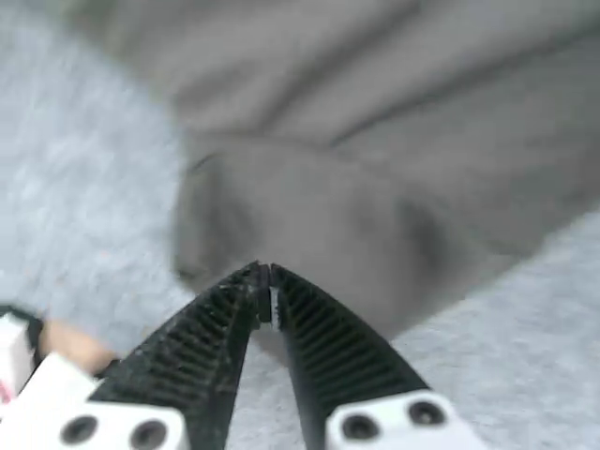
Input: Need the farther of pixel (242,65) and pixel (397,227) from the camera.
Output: Pixel (397,227).
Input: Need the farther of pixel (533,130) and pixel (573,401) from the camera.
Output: Pixel (573,401).
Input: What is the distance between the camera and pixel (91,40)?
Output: 14.2cm.
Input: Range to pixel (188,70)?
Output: 14.7cm.
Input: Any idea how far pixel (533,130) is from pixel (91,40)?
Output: 16.0cm.
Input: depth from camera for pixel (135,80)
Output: 14.8cm.
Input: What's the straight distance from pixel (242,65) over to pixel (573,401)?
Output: 23.0cm.
